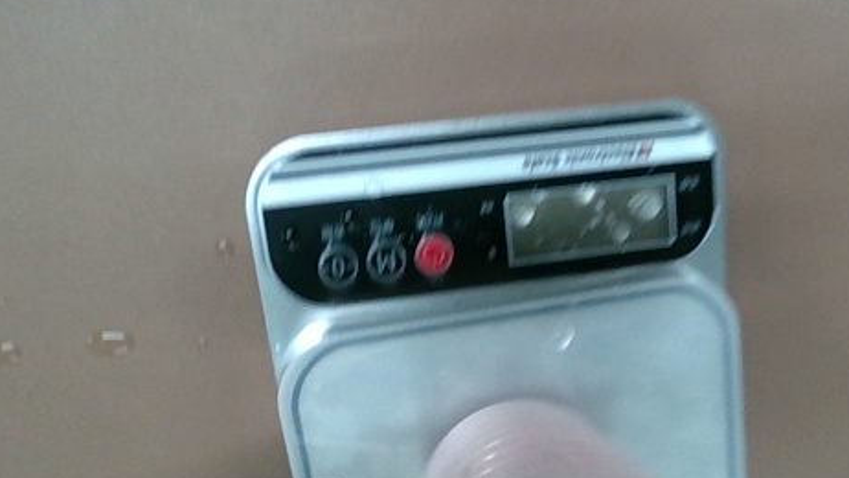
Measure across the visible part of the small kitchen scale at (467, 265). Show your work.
Physical size: about 14.9 cm
Opposite edges: (281, 420), (738, 376)
Size in the image = sqrt((738 - 281)^2 + (420 - 376)^2) = 459 px
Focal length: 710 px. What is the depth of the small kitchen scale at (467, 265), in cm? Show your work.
Distance = focal length * physical size / size in the image = 710 * 14.9 / 459 = 23.0 cm
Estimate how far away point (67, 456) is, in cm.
23.6
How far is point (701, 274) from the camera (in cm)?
23.4
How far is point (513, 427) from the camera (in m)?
0.202
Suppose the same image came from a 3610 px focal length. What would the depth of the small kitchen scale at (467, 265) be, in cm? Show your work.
Distance = focal length * physical size / size in the image = 3610 * 14.9 / 459 = 117.2 cm
